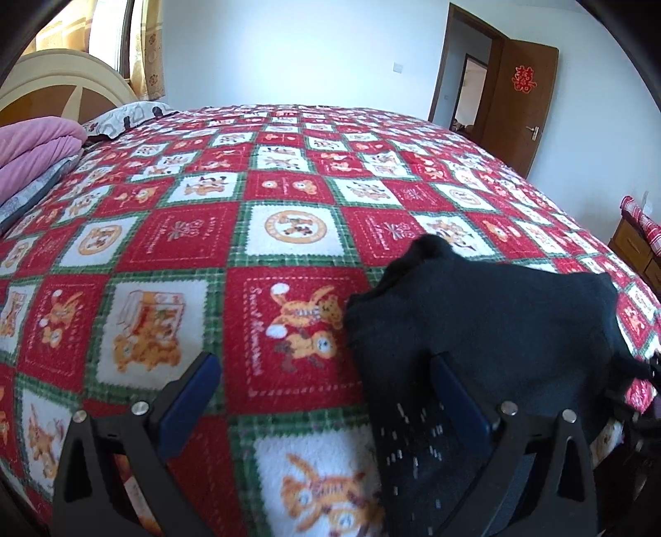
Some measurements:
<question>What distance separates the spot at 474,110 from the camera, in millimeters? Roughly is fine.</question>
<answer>The scene depth at the spot at 474,110 is 2927 mm.</answer>
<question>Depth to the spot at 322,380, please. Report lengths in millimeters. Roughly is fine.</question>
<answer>The distance from the camera to the spot at 322,380 is 122 mm.</answer>
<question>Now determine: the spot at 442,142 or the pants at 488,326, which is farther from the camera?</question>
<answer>Between the spot at 442,142 and the pants at 488,326, the more distant from the lens is the spot at 442,142.</answer>
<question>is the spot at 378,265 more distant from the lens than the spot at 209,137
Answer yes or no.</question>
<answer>No.</answer>
